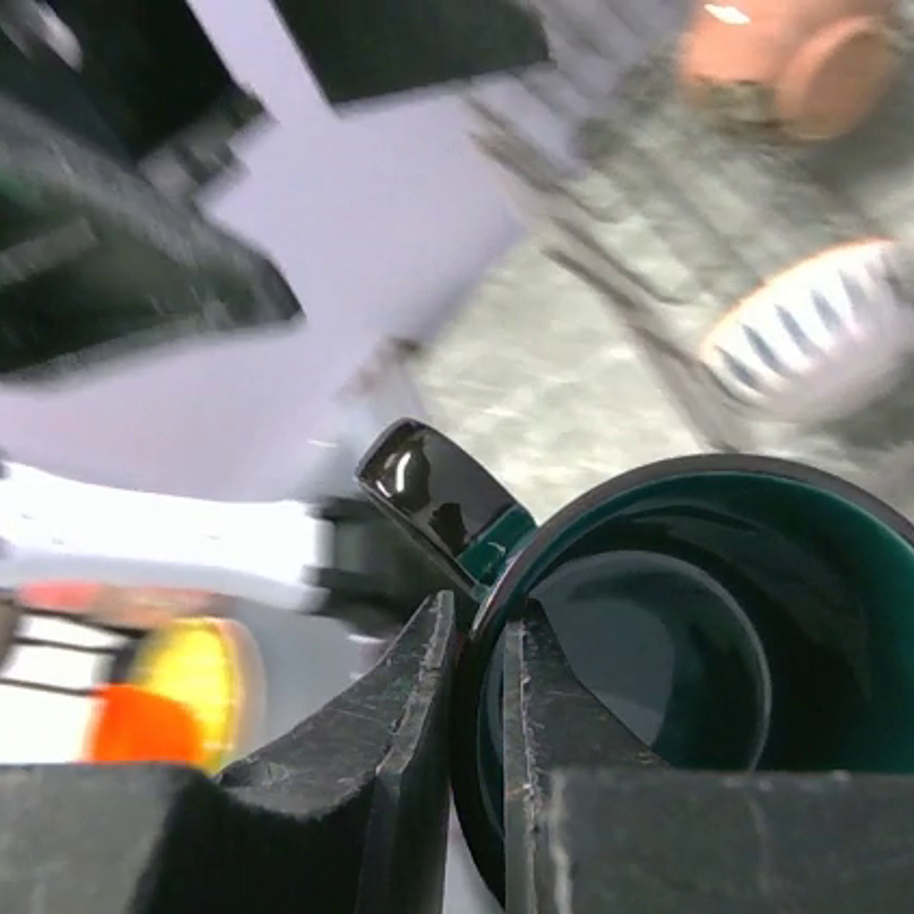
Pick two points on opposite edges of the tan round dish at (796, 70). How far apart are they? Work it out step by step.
Physical span ≈ 12.2 cm
Edge pixels: (679, 70), (895, 70)
Apparent span = 895 - 679 = 216 px
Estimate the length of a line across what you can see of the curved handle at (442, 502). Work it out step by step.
Physical span ≈ 1.7 cm
Edge pixels: (411, 534), (480, 465)
Apparent span = √((480 - 411)² + (534 - 465)²) = 98 px
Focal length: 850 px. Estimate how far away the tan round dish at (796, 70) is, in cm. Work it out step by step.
Distance from the camera = focal length · physical span / apparent span = 850 · 12.2 / 216 = 48.0 cm
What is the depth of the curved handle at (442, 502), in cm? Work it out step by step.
Distance from the camera = focal length · physical span / apparent span = 850 · 1.7 / 98 = 14.7 cm
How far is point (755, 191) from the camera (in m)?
0.594
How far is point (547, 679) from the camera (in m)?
0.103
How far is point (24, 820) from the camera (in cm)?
3.3
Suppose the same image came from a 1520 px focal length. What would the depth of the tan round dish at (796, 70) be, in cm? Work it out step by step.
Distance from the camera = focal length · physical span / apparent span = 1520 · 12.2 / 216 = 85.9 cm
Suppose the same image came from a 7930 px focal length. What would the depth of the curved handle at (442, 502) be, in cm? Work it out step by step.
Distance from the camera = focal length · physical span / apparent span = 7930 · 1.7 / 98 = 137.6 cm
